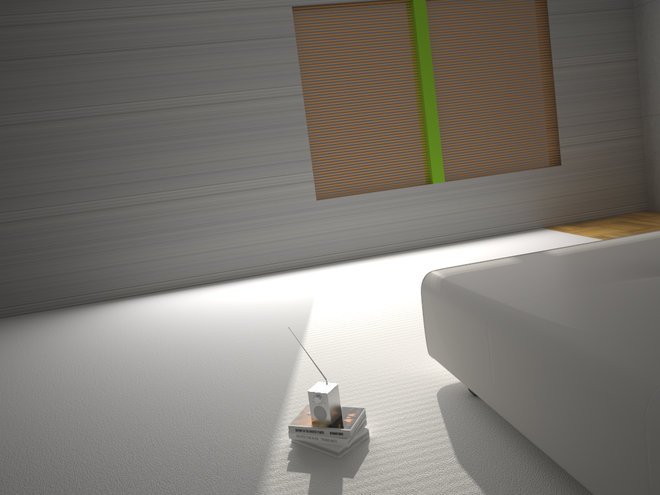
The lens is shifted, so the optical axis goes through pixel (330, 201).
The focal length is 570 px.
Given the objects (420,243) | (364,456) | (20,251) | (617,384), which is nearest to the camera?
(617,384)

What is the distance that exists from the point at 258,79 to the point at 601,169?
396 centimetres

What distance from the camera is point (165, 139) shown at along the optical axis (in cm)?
543

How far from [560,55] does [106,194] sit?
4.97 meters

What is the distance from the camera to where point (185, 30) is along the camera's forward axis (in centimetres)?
541

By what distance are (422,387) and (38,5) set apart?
4.72 metres

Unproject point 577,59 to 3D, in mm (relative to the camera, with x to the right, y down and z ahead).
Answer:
(2741, -1574, 6303)

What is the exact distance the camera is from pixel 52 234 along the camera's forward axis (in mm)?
5275

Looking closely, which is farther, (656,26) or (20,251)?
(656,26)

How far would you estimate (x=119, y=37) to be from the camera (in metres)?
5.29

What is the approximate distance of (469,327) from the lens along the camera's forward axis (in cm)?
225

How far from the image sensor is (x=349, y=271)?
540cm

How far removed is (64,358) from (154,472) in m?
1.94

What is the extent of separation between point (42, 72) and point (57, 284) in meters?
1.95

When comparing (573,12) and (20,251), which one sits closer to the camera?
(20,251)

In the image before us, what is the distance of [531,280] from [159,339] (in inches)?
104

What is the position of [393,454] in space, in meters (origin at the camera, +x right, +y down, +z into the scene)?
(0.24, 0.95, 2.14)

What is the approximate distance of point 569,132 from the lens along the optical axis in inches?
250

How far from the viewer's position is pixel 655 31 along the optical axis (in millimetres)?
6158

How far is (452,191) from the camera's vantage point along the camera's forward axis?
6088 mm

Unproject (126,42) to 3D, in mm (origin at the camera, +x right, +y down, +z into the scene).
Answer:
(-1899, -1480, 5303)

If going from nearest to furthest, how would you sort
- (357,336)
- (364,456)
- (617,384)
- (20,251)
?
(617,384) < (364,456) < (357,336) < (20,251)

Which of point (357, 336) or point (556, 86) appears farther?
point (556, 86)
